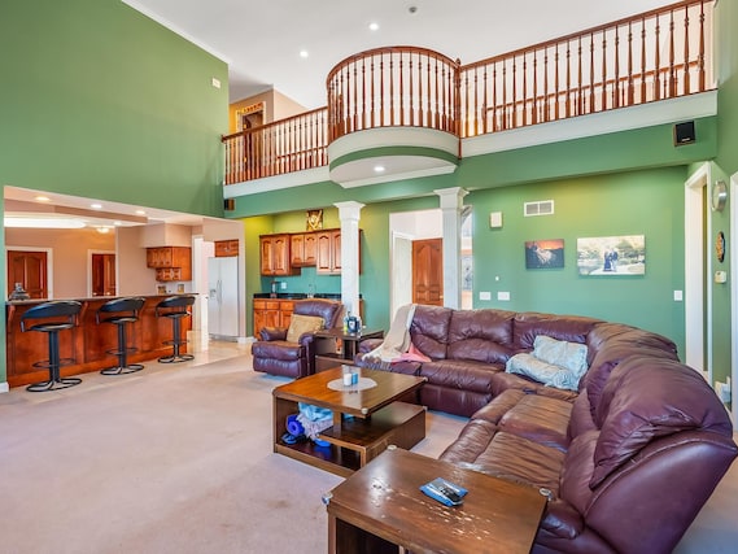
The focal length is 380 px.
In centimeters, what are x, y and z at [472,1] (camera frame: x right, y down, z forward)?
(151, -398, 556)

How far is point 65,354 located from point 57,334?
2.13 feet

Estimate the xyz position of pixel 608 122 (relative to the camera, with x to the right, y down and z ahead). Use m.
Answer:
(2.54, -1.63, 4.04)

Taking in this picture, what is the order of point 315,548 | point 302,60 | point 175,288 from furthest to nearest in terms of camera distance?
1. point 175,288
2. point 302,60
3. point 315,548

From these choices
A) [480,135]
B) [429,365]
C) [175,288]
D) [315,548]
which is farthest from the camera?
[175,288]

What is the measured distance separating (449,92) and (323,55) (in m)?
3.36

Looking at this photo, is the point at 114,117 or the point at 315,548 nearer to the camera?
the point at 315,548

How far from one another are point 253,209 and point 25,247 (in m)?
5.60

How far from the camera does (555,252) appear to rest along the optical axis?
5.36 m

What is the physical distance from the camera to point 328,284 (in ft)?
25.6

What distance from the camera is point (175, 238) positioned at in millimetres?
8579

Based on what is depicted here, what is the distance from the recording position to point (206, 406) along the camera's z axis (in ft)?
12.7

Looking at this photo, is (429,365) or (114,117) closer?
(429,365)

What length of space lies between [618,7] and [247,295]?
25.6 ft

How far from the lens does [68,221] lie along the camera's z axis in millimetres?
7301

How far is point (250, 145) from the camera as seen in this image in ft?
23.6

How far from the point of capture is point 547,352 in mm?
3364

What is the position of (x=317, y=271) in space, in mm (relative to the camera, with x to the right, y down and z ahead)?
(-1036, -103, 7705)

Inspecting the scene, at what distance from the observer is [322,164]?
614 centimetres

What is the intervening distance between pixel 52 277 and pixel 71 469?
8.23 m

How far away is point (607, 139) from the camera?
161 inches

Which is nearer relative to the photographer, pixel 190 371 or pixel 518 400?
pixel 518 400

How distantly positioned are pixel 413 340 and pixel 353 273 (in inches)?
80.0
